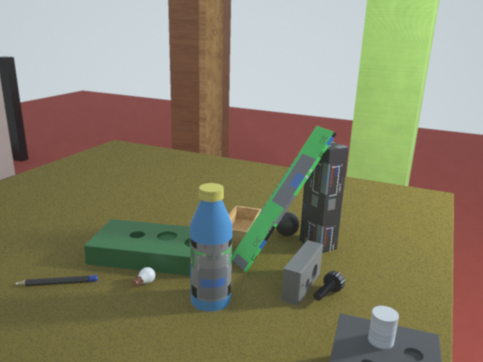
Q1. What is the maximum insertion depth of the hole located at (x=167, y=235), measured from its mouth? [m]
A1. 0.006

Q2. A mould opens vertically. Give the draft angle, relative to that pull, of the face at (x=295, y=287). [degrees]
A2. 0

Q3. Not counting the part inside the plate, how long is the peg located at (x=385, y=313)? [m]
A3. 0.033

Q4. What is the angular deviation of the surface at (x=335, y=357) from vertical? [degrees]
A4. 90

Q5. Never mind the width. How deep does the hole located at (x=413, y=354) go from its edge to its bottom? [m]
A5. 0.004

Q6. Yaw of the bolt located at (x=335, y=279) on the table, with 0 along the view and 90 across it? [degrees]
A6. 37

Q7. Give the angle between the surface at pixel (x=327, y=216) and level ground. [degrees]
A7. 90

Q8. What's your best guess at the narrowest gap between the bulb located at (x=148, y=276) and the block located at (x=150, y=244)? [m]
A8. 0.016

